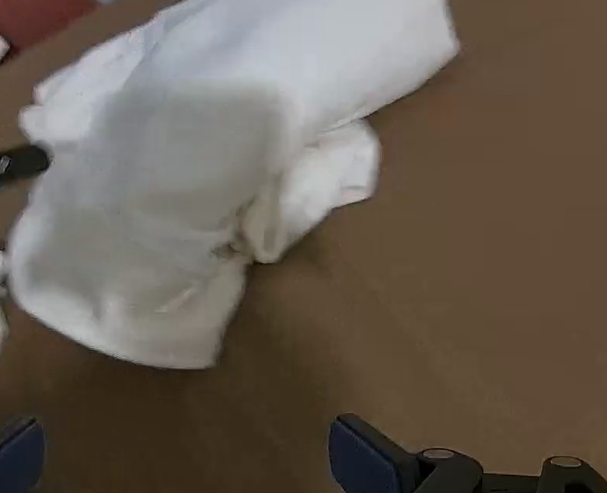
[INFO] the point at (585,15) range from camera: 0.52 meters.
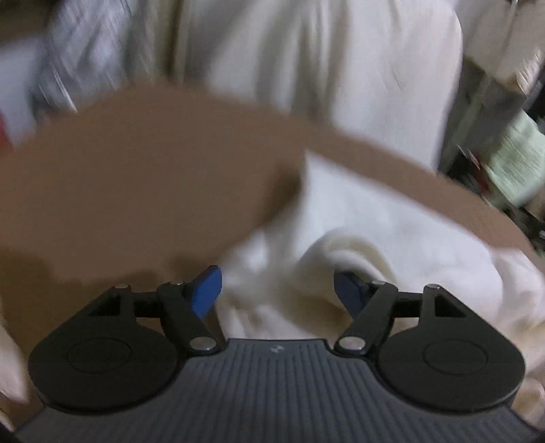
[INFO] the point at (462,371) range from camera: 0.04 meters.
